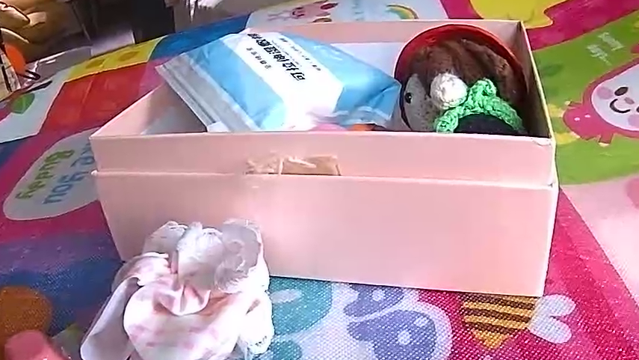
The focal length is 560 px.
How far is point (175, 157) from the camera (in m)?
0.228
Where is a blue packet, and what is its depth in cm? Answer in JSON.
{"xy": [276, 84], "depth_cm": 24.5}
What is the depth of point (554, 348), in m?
0.183
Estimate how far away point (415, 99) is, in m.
0.266
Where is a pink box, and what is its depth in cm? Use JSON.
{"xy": [326, 212], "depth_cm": 21.5}
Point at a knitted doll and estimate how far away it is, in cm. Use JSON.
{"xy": [460, 87], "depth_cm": 21.9}
